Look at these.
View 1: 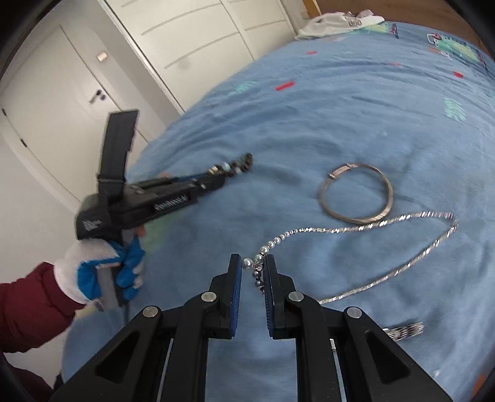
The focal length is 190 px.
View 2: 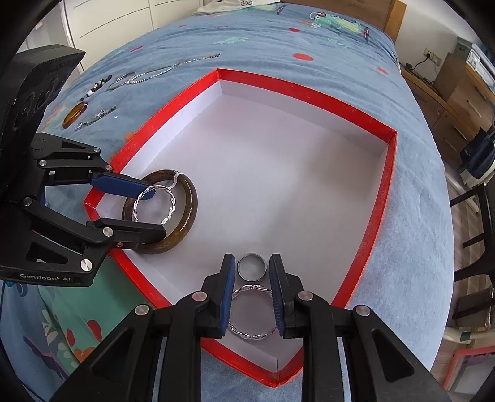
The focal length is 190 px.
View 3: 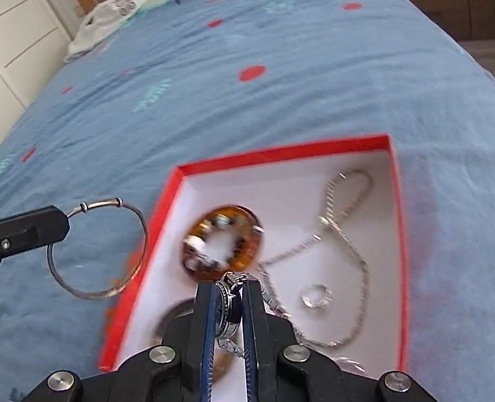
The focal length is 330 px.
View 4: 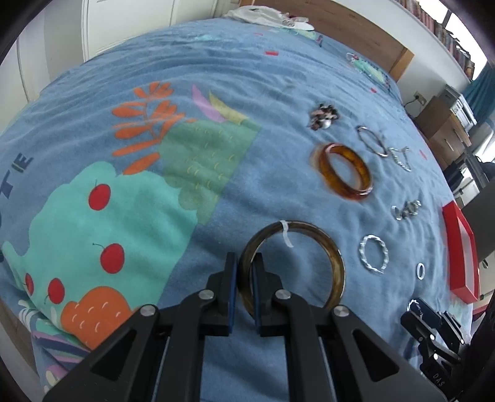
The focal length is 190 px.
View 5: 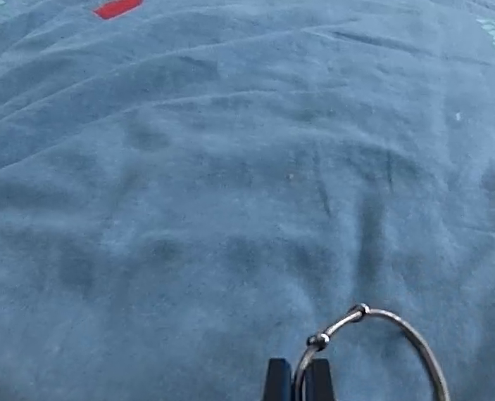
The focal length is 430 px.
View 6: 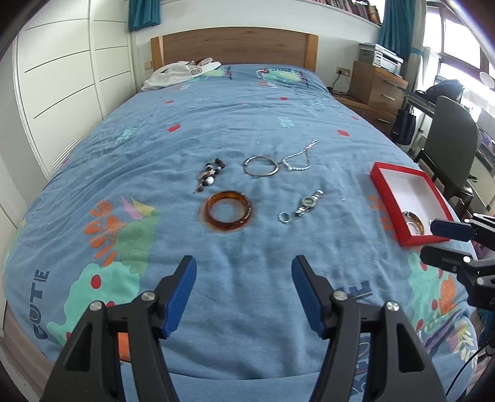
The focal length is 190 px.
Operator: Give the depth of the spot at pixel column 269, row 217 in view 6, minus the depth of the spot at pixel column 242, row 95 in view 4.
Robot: 89mm
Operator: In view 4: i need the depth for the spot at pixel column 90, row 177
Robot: 124mm
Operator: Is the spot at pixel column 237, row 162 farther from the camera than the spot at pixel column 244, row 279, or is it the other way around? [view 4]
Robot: the spot at pixel column 237, row 162
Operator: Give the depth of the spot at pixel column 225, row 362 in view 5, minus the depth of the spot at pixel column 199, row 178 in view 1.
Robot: -57mm
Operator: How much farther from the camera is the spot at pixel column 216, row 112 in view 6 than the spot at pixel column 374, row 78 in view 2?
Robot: 323mm
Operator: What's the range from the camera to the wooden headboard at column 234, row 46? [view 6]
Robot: 1317mm
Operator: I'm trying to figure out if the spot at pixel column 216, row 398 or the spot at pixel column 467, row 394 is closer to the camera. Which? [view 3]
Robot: the spot at pixel column 467, row 394
